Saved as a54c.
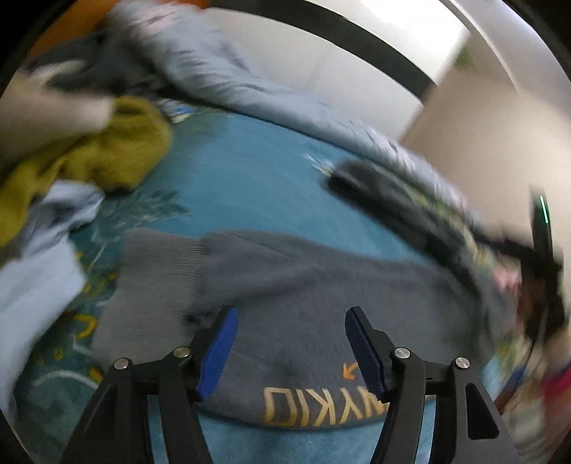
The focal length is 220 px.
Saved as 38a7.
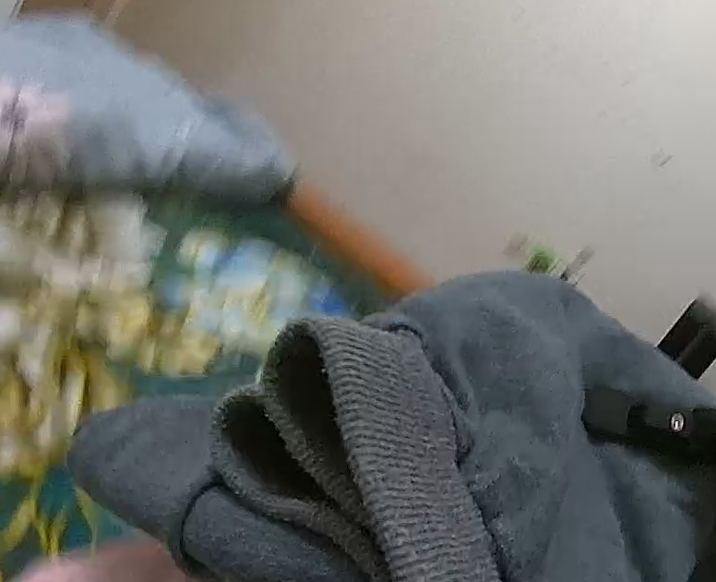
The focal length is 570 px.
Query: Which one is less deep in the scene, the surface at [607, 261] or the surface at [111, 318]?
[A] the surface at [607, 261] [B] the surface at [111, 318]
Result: B
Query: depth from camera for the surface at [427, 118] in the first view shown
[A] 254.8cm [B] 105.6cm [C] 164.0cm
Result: A
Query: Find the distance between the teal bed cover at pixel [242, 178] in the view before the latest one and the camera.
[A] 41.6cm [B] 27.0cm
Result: B
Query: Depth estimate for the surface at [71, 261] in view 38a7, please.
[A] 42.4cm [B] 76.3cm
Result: A
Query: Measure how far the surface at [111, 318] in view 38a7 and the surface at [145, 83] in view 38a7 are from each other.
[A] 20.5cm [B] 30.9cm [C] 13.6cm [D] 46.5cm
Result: D
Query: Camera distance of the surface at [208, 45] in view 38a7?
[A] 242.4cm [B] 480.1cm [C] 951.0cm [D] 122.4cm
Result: A
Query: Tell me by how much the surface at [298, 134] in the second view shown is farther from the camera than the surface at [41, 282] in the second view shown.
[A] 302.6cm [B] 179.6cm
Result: B
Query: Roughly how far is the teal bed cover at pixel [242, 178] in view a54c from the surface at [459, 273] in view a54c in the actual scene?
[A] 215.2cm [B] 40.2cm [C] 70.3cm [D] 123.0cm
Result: B
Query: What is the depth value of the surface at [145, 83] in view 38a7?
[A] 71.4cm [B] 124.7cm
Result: A
